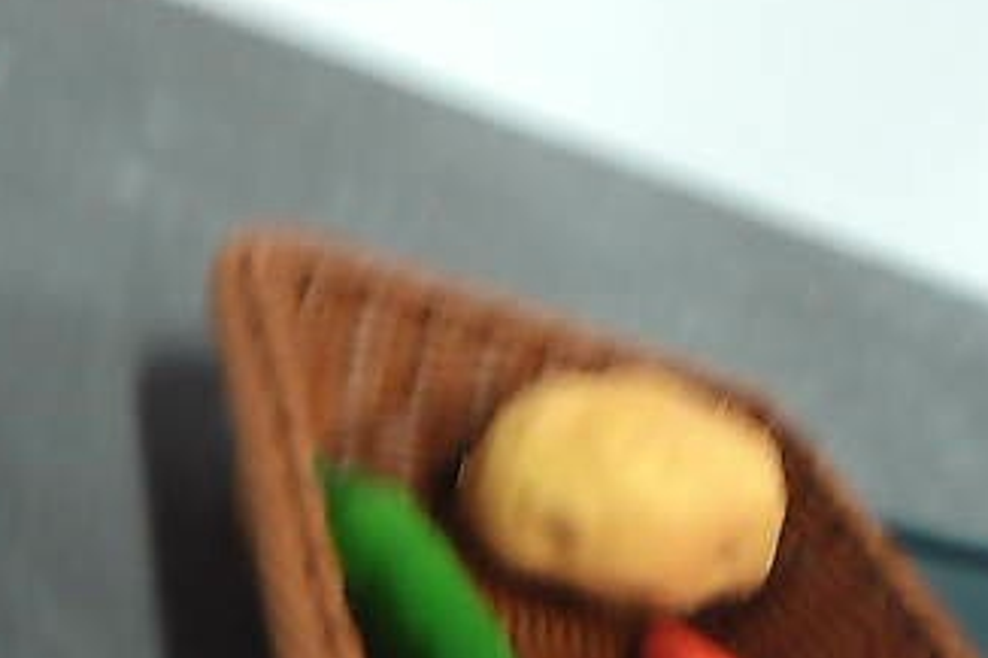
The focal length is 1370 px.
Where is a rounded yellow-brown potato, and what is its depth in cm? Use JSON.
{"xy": [625, 492], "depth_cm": 34.6}
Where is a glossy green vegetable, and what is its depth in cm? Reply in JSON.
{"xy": [443, 641], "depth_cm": 29.4}
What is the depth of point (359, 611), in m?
0.308
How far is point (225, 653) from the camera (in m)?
0.319
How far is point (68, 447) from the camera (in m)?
0.354
